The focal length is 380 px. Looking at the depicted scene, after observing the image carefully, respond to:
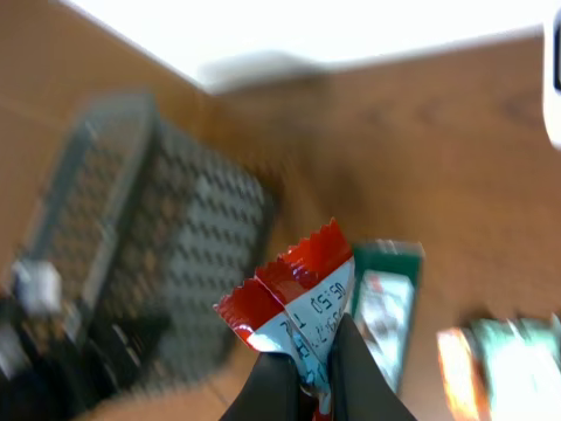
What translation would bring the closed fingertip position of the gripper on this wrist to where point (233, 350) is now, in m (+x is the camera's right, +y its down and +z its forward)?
(-0.083, 0.196, 0.538)

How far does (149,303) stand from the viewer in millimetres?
491

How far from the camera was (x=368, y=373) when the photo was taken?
6.4cm

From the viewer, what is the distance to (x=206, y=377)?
59.8 cm

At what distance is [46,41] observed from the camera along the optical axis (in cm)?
73.1

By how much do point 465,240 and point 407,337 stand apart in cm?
13.5

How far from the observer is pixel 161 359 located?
0.53 m

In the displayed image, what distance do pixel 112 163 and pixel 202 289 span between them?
275mm

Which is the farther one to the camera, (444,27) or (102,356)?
(444,27)

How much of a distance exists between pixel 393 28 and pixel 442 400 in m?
0.49

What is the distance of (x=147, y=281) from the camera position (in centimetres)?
48.3

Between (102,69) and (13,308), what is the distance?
0.62m

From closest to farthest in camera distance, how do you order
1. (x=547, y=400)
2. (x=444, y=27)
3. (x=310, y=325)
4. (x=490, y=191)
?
(x=310, y=325)
(x=547, y=400)
(x=490, y=191)
(x=444, y=27)

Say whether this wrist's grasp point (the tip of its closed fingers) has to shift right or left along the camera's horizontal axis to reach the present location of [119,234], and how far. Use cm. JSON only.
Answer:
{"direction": "left", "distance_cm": 18.8}

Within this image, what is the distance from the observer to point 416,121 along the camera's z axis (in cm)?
52.3

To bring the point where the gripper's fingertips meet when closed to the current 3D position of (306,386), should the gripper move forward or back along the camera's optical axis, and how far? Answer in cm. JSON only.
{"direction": "back", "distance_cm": 1.7}

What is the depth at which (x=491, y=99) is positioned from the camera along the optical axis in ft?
1.50

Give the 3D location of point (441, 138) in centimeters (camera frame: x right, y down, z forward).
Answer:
(21.4, -9.6, 49.0)

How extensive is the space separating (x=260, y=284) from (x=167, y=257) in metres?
0.44

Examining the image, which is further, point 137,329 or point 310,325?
point 137,329

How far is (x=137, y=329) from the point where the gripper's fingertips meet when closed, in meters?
0.27

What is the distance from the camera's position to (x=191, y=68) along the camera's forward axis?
0.89 m

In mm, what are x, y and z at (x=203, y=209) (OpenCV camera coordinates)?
(-104, -1, 529)

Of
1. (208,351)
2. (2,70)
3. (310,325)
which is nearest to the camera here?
(310,325)

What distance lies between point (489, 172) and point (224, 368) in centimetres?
49.9

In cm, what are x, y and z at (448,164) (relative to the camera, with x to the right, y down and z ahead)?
(21.6, -5.9, 47.3)

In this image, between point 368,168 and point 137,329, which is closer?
point 137,329
